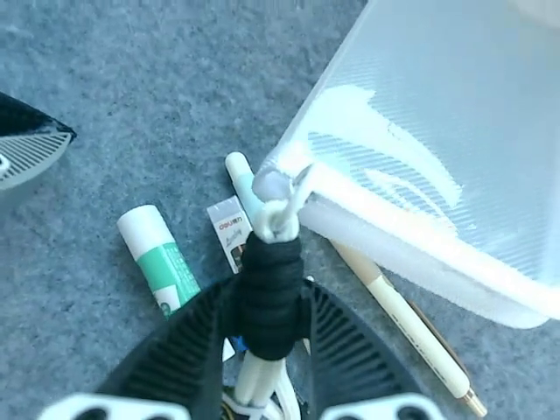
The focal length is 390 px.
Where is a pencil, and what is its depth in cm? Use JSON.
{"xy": [409, 325], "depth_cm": 18.2}
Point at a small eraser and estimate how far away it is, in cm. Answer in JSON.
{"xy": [230, 230], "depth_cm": 18.3}
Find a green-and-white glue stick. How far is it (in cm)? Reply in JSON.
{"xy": [161, 263], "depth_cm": 17.5}
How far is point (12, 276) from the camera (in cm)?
18.6
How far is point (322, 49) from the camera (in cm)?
22.9
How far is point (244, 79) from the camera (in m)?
0.22
